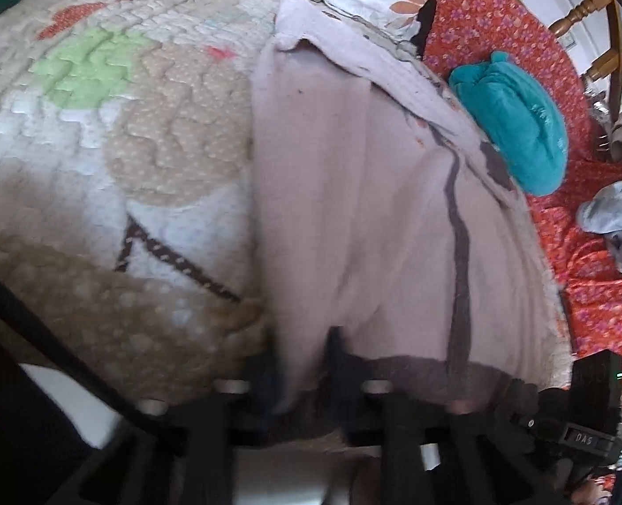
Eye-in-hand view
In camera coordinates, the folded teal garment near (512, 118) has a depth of 414 mm.
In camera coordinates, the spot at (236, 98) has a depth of 140 mm.
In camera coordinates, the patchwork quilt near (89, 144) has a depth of 87 mm.
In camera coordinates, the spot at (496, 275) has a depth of 227 mm.
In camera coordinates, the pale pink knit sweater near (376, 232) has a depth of 156 mm.
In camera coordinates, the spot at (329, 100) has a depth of 185 mm.
